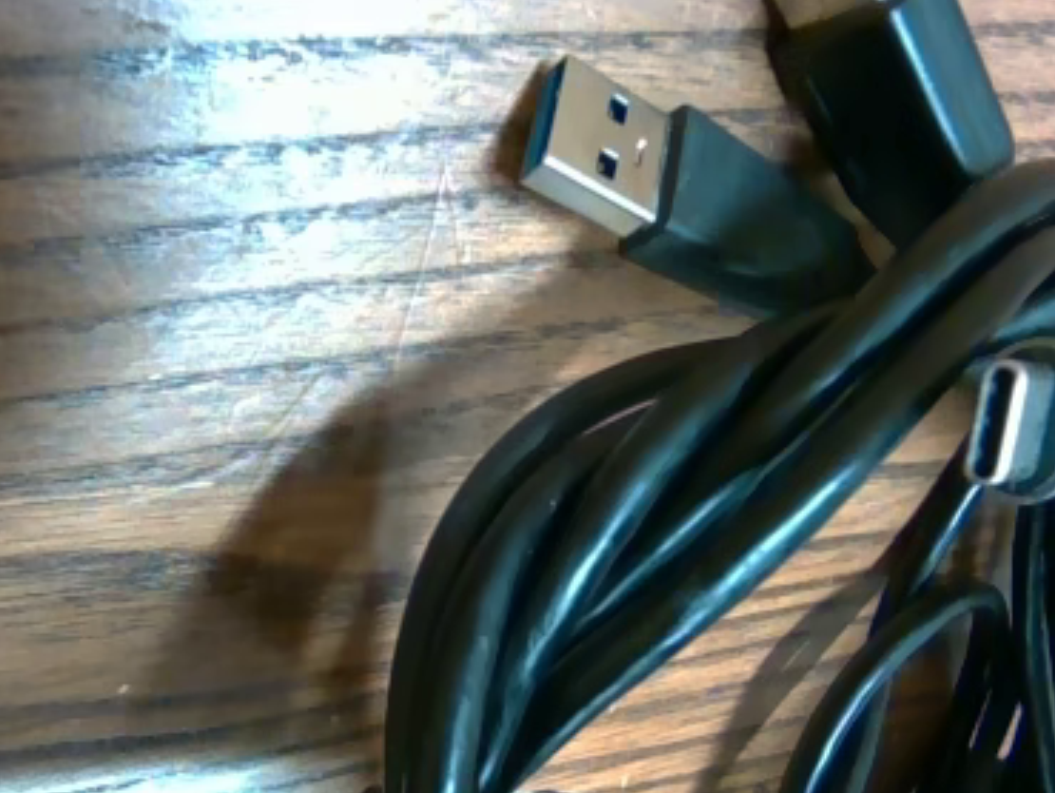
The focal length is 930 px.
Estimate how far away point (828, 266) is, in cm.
10.4
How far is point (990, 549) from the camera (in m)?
0.14
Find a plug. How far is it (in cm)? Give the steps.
Position in the image: (719, 223)
Edges: (660, 272), (729, 134)
Apparent size = sqrt((729 - 660)^2 + (272 - 134)^2) = 154 px
Real size ≈ 1.5 cm
Depth = focal length * real size / apparent size = 930 * 1.5 / 154 = 9.1 cm
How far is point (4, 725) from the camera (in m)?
0.09
